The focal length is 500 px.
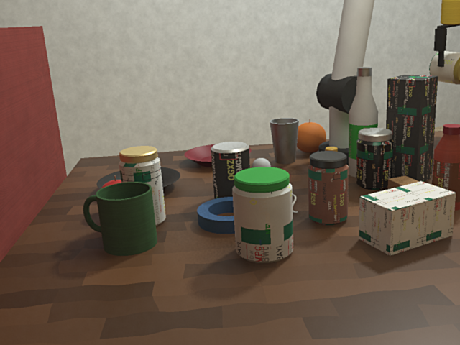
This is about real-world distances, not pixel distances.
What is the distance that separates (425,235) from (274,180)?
253mm

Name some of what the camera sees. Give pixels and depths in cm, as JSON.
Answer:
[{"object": "bottle", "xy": [448, 162], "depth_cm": 85.5}, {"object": "jar", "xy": [263, 214], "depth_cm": 70.4}]

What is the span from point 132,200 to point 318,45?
9.848 ft

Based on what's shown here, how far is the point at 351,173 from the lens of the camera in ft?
3.585

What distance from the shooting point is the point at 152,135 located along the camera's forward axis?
3251 mm

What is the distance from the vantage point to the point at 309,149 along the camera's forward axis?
4.144ft

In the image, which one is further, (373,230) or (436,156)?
(436,156)

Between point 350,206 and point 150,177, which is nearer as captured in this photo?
point 150,177

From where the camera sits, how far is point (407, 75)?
1014mm

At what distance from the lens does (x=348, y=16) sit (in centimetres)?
112.0

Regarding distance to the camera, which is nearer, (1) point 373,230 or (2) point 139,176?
(1) point 373,230

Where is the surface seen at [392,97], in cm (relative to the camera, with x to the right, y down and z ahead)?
(32.2, -14.9, 99.4)

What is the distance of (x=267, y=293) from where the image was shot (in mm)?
653

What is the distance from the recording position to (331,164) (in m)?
0.813

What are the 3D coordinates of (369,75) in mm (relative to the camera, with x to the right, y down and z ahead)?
(286, -199, 1028)

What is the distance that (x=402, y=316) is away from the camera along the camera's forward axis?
587mm

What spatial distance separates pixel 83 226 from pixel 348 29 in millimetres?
709

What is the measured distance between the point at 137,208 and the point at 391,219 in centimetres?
37.7
